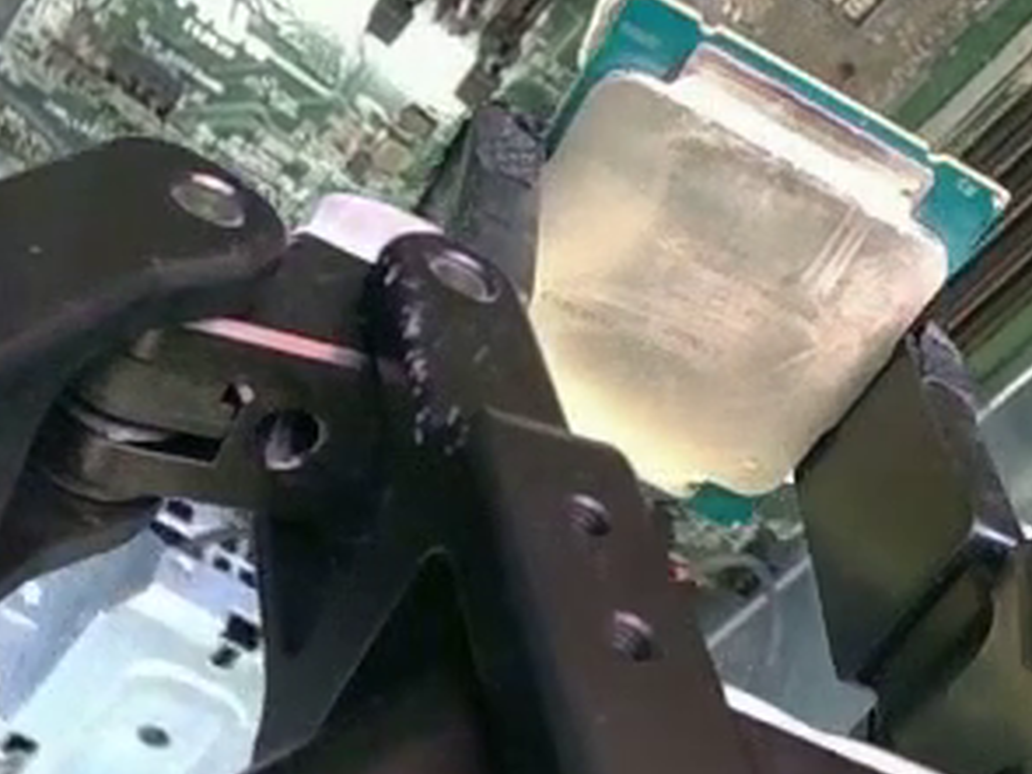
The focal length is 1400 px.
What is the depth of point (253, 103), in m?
0.287
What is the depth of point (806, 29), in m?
0.274
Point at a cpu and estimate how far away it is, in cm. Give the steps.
Pixel: (725, 267)
Edge pixels: (544, 169), (879, 366)
Span in the image = sqrt((879 - 544)^2 + (366 - 169)^2) = 389 px
True span: about 4.2 cm
Depth = focal length * true span / span in the image = 1400 * 4.2 / 389 = 15.1 cm
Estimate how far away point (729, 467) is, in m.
0.157
